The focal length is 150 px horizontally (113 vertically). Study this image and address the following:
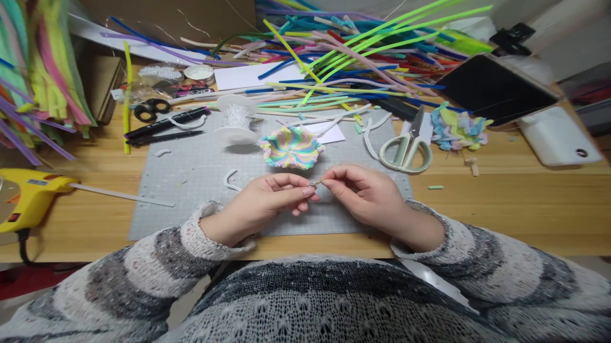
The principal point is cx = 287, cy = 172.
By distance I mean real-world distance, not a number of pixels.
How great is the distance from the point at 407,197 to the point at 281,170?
0.217 meters

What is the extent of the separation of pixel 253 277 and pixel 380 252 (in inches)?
7.39

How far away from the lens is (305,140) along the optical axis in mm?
260

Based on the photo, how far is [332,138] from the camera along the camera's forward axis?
0.276 metres

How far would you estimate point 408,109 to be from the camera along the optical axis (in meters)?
0.284

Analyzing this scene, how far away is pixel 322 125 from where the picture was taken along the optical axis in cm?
27.9

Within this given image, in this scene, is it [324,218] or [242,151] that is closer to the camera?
[324,218]

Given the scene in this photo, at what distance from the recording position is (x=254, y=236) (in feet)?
0.734

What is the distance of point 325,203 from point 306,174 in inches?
2.79

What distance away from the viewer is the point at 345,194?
171mm

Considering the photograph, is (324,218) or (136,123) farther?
(136,123)

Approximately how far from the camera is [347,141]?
279mm

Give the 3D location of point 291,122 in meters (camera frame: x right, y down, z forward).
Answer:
(0.007, -0.125, 0.284)

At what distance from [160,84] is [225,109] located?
0.176m

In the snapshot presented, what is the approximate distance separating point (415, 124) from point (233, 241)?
14.82 inches

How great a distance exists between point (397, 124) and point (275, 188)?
0.966 ft

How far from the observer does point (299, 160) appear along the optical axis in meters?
0.258

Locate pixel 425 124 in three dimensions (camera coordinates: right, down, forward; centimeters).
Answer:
(26.6, -12.6, 29.4)

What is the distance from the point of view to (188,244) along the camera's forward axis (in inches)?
6.17

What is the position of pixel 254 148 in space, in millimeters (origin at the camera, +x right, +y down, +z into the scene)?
(-61, -58, 271)
